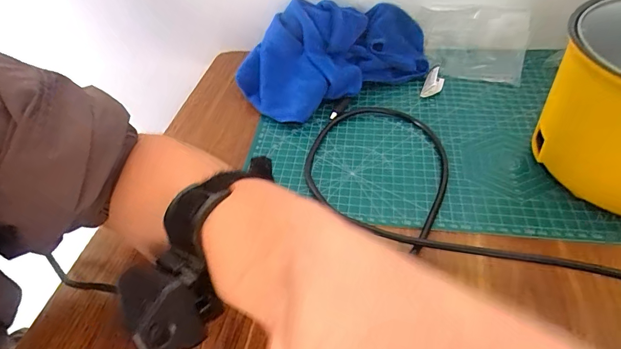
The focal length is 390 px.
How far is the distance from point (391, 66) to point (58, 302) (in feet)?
1.40

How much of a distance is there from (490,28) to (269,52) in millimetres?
280

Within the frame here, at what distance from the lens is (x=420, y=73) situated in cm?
49.0

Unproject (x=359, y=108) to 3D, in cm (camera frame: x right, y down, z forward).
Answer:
(5.8, -7.8, 45.9)

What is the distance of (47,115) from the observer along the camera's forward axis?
236 mm

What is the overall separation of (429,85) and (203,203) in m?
0.35

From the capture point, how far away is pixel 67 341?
295mm

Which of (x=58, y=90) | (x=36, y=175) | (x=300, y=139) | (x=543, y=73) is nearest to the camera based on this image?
(x=36, y=175)

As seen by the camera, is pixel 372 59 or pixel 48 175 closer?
pixel 48 175

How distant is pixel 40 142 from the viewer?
22.7 cm

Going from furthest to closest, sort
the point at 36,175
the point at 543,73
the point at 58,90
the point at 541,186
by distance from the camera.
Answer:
the point at 543,73 > the point at 541,186 > the point at 58,90 > the point at 36,175

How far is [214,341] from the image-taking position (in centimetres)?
28.6

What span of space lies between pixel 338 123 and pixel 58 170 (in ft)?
0.94

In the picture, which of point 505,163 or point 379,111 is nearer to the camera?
point 505,163

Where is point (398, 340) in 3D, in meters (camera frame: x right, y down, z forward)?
(0.022, 0.041, 0.099)

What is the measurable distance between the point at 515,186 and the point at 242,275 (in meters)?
0.30

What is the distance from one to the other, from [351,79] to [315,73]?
46 mm

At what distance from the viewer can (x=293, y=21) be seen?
454mm

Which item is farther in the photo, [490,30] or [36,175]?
[490,30]

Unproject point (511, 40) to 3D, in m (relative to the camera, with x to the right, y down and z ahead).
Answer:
(0.257, -0.172, 0.502)

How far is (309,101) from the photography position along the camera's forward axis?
44.1 cm

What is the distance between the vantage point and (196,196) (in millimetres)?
213

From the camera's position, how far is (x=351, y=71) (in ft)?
1.54
